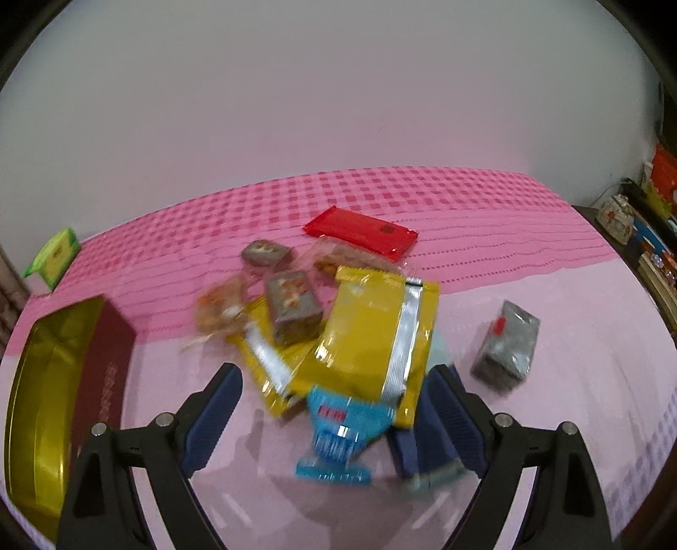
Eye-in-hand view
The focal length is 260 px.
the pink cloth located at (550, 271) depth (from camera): 22.2 centimetres
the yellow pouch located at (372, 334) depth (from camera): 14.7 centimetres
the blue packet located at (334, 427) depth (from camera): 11.8 centimetres
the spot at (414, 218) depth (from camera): 29.1 centimetres
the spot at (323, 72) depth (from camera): 28.5 centimetres
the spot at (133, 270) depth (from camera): 27.0 centimetres
